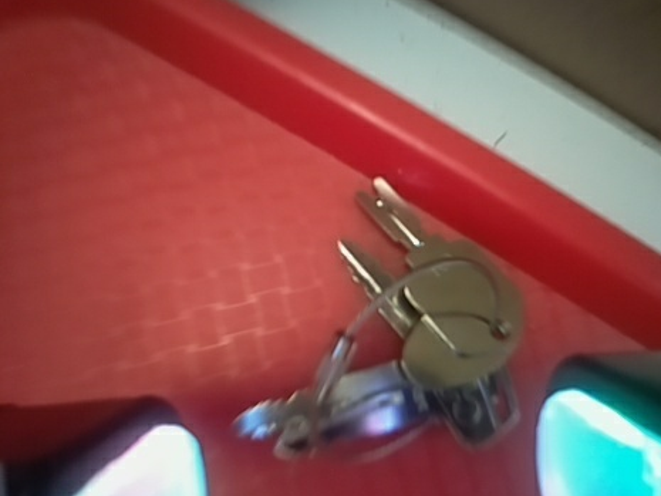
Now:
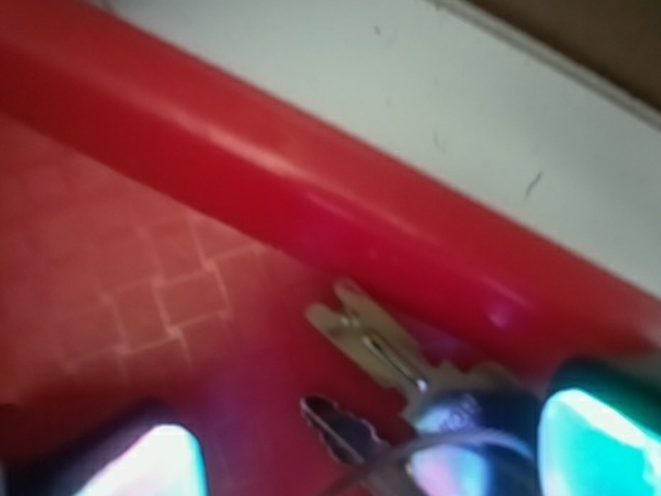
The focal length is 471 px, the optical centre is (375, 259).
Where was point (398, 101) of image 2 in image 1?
[413, 81]
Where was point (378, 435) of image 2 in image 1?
[385, 271]
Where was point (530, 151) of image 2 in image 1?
[499, 118]
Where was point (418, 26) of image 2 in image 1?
[429, 36]
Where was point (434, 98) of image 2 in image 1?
[436, 81]
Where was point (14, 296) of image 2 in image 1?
[171, 170]
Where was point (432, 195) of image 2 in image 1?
[425, 121]
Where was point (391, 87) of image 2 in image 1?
[409, 72]
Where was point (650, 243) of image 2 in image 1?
[582, 184]
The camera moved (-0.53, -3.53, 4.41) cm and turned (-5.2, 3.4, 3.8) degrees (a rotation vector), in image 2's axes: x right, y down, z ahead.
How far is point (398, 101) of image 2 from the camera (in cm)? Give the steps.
In image 1: (413, 81)
Lens distortion: small
Without the rotation = (413, 81) rotated by (5.2, -3.4, -3.8) degrees = (372, 29)
Disparity in y = 29 - 101 = -72 px
Pixels from centre = 29 - 259 = -230 px
Depth = (focal length × move down - pixels from centre × move ahead) / disparity = (471 × (-3.53) - (-230) × 4.41) / (-72) = (-1662.63 - (-1014.3)) / (-72) = -648.33 / (-72) = 9.0 cm
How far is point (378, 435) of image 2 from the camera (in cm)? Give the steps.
In image 1: (385, 271)
Lens distortion: small
Without the rotation = (385, 271) rotated by (5.2, -3.4, -3.8) degrees = (356, 228)
Disparity in y = 228 - 435 = -207 px
Pixels from centre = 228 - 259 = -31 px
Depth = (focal length × move down - pixels from centre × move ahead) / disparity = (471 × (-3.53) - (-31) × 4.41) / (-207) = (-1662.63 - (-136.71)) / (-207) = -1525.92 / (-207) = 7.4 cm
